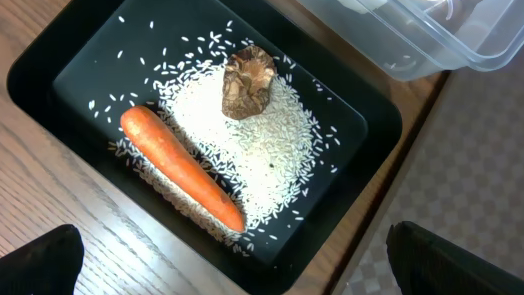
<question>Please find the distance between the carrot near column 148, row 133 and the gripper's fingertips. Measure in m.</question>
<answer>roughly 0.174 meters</answer>
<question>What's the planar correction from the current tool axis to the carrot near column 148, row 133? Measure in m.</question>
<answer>left: 0.068 meters, then down: 0.045 meters</answer>
